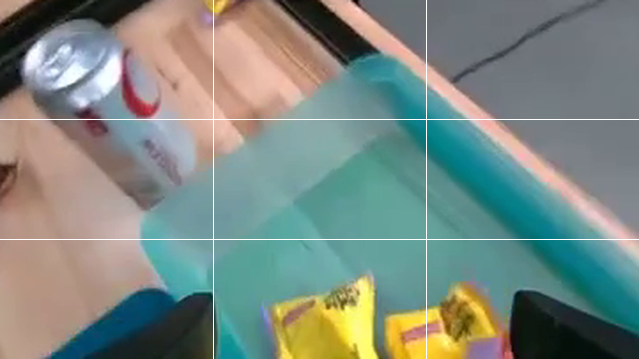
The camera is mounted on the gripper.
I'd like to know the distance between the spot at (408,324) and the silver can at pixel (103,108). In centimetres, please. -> About 21.4 centimeters
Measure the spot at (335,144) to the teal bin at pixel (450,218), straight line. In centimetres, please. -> About 9.1 centimeters
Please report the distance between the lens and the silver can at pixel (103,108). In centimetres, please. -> About 33.8 centimeters
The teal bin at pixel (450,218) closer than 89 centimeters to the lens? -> Yes
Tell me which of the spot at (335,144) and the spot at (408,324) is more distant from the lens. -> The spot at (335,144)
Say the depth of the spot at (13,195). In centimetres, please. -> About 46.1 centimeters
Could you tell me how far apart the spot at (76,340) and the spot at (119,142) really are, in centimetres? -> About 12.5 centimeters
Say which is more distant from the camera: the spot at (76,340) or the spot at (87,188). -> The spot at (87,188)
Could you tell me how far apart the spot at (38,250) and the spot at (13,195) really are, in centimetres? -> About 6.4 centimeters
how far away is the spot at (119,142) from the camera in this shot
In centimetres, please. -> About 36.1 centimeters
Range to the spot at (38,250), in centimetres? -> About 42.6 centimeters
